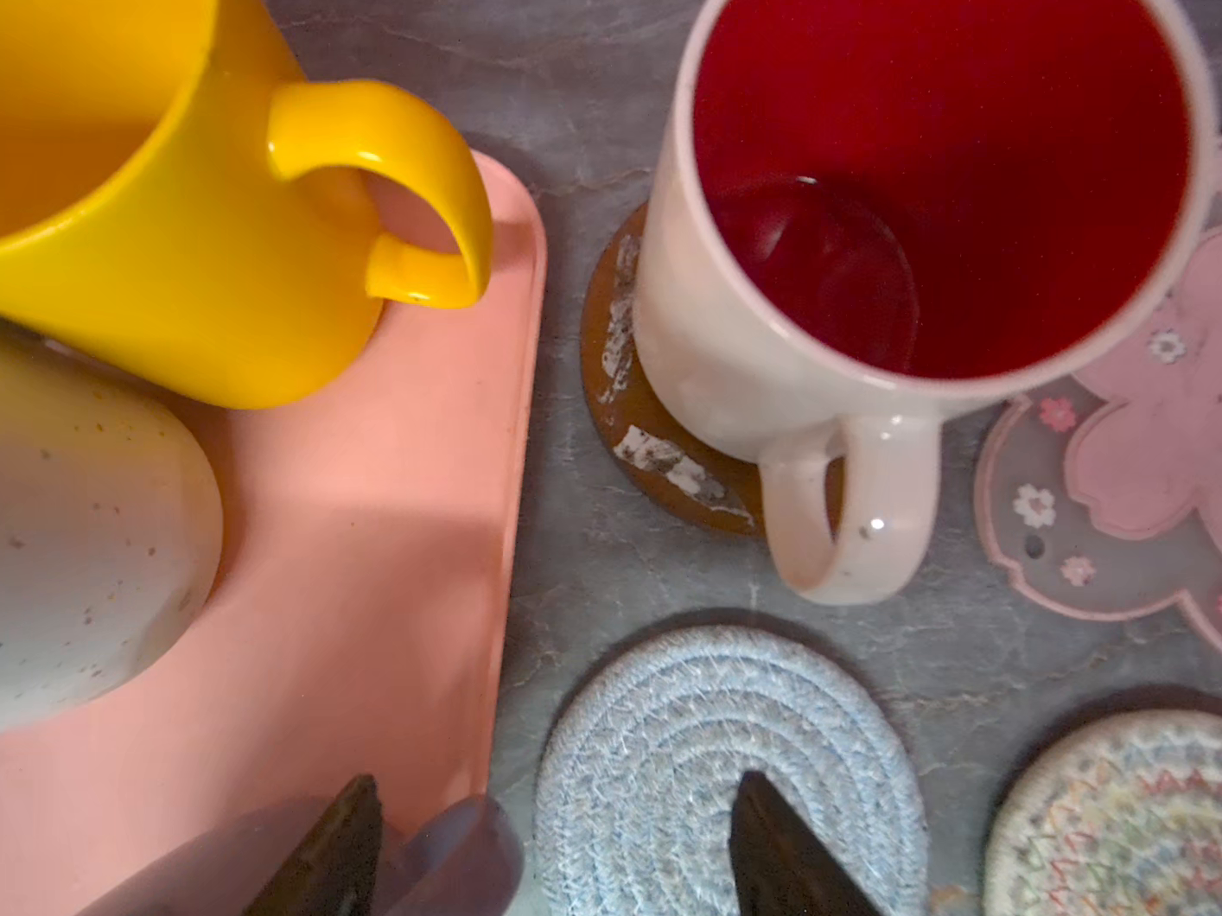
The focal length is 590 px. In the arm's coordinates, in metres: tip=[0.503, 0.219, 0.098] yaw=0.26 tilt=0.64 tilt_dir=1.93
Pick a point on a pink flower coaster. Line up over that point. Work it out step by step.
Pink flower coaster: at (1183, 476)
Where the gripper would land: (560, 713)
Gap right in the picture: about 0.185 m
Gap up in the picture: about 0.062 m
Picture right, in the arm's axes = (cos(yaw), sin(yaw)) = (cos(0.26), sin(0.26)) = (0.966, 0.257)
Picture up, in the arm's axes = (-sin(yaw), cos(yaw)) = (-0.257, 0.966)
Move = gap right * picture right + gap up * picture up = 0.185 * (0.966, 0.257) + 0.062 * (-0.257, 0.966) = (0.163, 0.107) m
Goal = tip + move = (0.503, 0.219) + (0.163, 0.107) = (0.666, 0.326) m
Length of the move = sqrt(0.163^2 + 0.107^2) = 0.195 m
Lined up before moving (within 0.02 m)? 0.195 >= 0.02, so no
